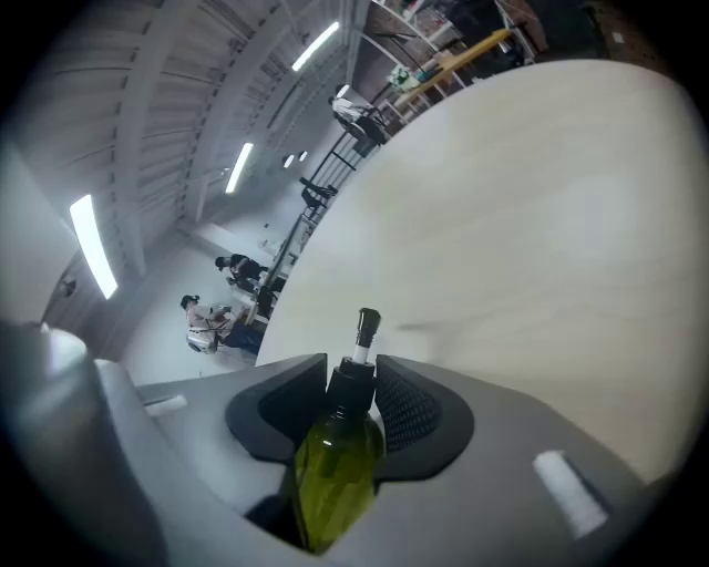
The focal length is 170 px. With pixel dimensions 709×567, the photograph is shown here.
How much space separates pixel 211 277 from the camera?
2.158m

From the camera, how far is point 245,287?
216.9cm

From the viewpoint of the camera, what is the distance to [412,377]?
7.9 centimetres

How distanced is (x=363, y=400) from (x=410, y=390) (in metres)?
0.041

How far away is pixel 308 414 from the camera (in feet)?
0.296

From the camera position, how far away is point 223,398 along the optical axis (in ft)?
0.163

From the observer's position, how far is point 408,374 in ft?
0.267

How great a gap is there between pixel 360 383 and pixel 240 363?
8.345 ft

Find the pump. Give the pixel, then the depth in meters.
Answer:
(365,329), 0.106 meters

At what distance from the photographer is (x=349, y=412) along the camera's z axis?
9.5 cm

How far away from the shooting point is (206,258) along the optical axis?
221.8 centimetres

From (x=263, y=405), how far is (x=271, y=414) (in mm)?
11

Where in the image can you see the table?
(532, 223)

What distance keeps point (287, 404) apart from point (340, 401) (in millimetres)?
38

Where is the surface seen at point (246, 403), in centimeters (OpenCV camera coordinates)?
(-4.4, 4.9, 5.1)

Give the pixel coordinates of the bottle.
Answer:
[338, 466]

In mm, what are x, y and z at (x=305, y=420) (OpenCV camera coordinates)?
(-33, 90, 88)
